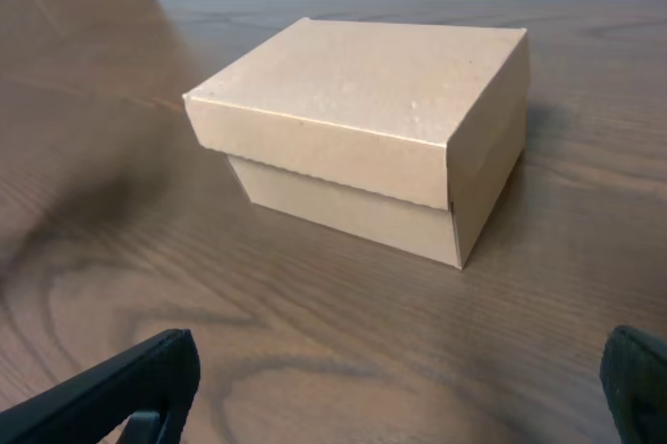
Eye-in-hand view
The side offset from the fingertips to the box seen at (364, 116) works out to 0.018 m to the left.
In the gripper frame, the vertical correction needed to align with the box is 0.019 m up.
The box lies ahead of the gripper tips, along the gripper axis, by 0.157 m.
